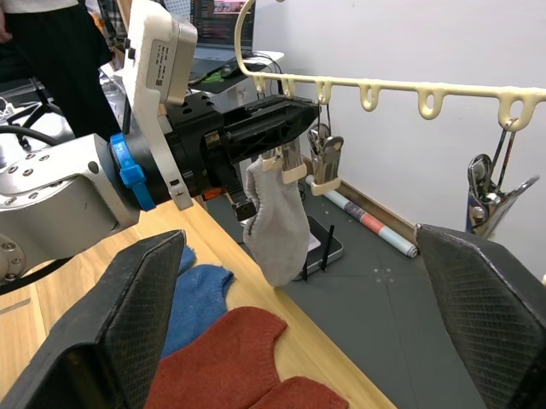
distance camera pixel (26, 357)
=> 336 mm
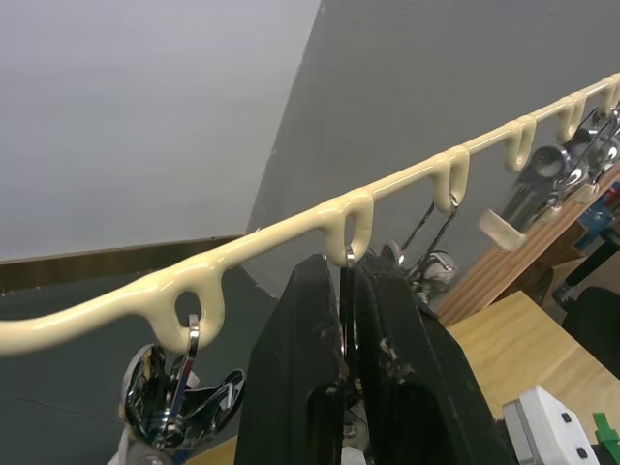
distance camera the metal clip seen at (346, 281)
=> 83 mm
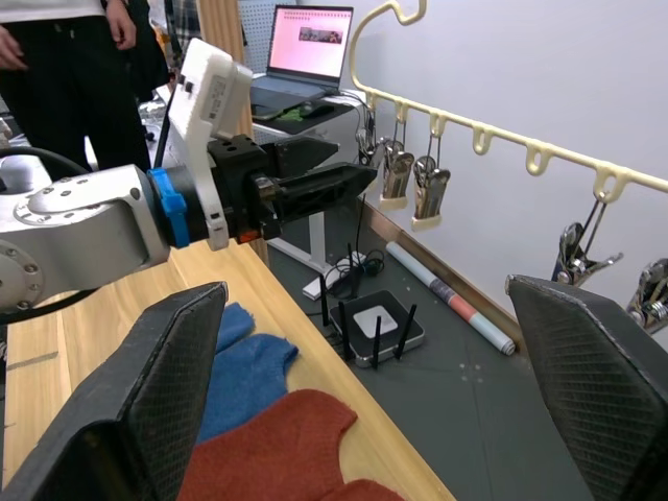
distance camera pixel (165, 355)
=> 68 mm
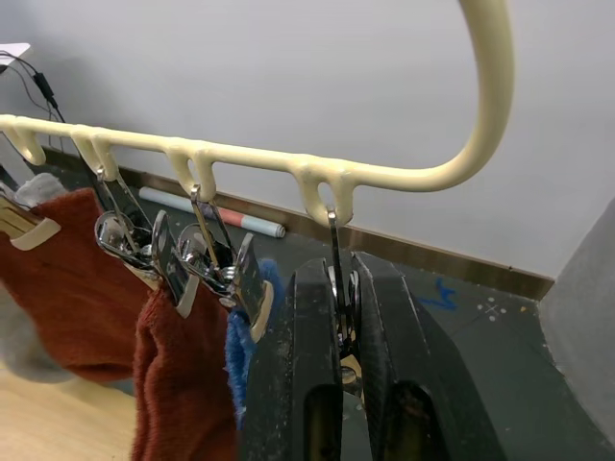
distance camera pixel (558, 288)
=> 883 mm
